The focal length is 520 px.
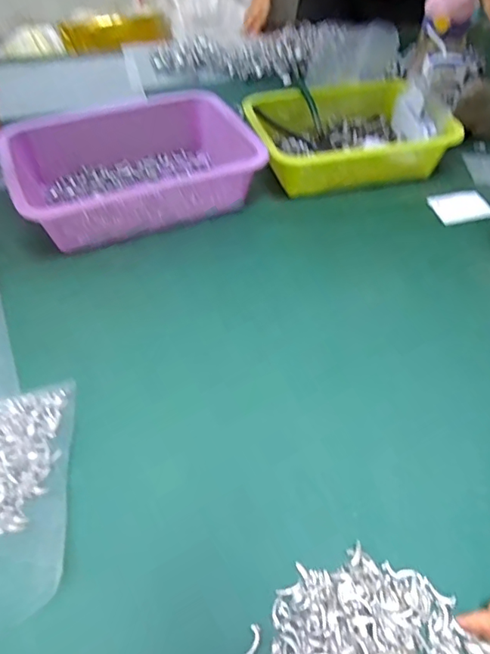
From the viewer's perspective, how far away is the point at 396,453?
441 millimetres

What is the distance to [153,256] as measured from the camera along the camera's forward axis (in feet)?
2.06

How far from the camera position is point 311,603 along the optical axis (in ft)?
1.16

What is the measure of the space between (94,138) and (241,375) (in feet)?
1.40

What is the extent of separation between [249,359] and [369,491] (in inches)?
6.76

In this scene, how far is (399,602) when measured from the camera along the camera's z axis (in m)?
0.35

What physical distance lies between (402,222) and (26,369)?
0.48 metres

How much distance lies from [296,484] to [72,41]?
1488mm

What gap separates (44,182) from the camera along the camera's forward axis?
69.4cm

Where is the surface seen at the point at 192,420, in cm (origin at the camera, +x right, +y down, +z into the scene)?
(-4.7, 8.3, 46.2)

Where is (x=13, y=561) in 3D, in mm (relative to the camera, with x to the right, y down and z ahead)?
(-166, 168, 372)

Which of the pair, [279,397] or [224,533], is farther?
[279,397]

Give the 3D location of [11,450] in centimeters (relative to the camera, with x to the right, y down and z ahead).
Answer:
(-19.3, 10.2, 42.7)

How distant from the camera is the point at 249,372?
1.663ft

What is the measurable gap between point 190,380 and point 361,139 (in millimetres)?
471

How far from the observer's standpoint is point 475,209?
26.86 inches

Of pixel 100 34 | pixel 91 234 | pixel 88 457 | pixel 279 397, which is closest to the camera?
pixel 88 457

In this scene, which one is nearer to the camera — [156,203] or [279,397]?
[279,397]

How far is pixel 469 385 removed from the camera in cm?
48.5

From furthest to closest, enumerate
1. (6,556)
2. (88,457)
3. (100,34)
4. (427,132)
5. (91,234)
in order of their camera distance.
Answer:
(100,34), (427,132), (91,234), (88,457), (6,556)

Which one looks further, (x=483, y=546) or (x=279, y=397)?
(x=279, y=397)

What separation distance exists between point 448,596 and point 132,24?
1.59m

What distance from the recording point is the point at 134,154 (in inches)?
29.30
